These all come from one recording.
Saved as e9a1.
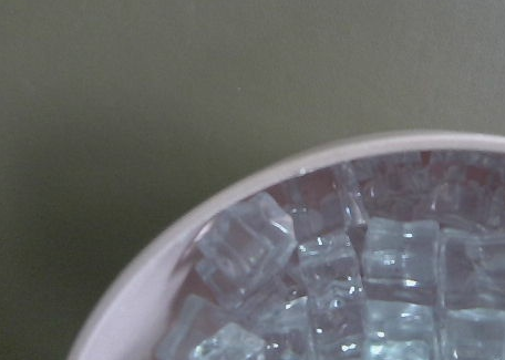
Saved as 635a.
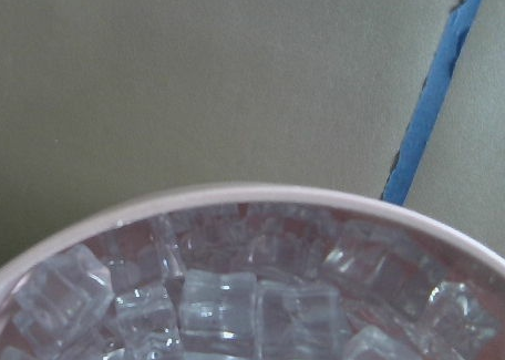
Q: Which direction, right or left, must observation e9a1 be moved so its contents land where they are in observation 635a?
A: left
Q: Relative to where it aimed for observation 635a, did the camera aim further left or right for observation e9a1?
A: left
